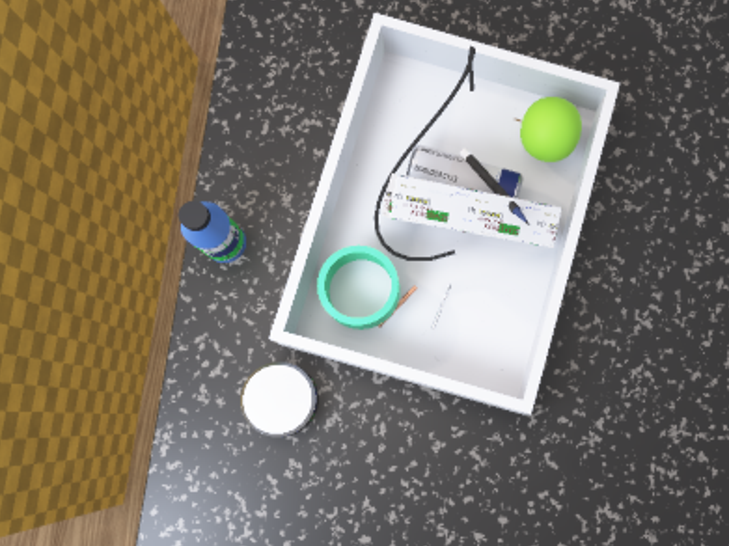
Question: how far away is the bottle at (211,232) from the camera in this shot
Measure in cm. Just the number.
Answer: 95.2

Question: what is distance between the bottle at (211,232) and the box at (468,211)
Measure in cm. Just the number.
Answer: 27.8

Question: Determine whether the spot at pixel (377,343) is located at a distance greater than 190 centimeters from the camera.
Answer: No.

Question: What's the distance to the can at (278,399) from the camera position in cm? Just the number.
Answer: 99.6

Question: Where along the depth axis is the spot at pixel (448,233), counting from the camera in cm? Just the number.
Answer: 104.6

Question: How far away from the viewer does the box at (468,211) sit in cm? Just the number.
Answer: 94.8

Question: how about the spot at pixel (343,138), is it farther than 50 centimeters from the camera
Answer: Yes.

